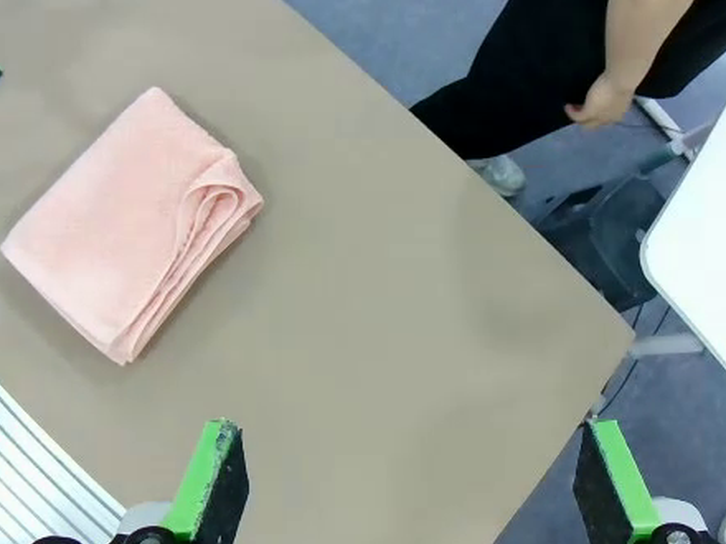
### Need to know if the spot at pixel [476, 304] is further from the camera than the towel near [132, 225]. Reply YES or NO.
YES

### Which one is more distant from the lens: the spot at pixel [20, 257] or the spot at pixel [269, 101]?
spot at pixel [269, 101]

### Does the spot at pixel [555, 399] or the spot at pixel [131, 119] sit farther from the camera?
spot at pixel [555, 399]

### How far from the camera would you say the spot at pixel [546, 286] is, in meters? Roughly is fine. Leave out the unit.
0.77

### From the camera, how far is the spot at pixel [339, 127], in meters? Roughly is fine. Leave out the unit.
0.74

